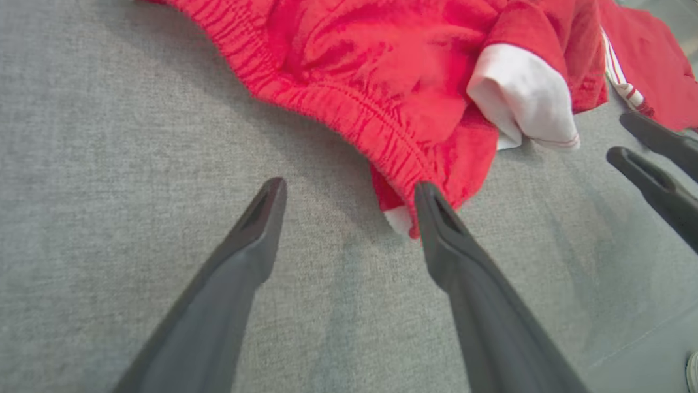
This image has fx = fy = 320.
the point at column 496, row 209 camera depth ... 19.2 centimeters.
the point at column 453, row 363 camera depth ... 16.2 centimeters.
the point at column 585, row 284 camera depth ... 22.4 centimeters.
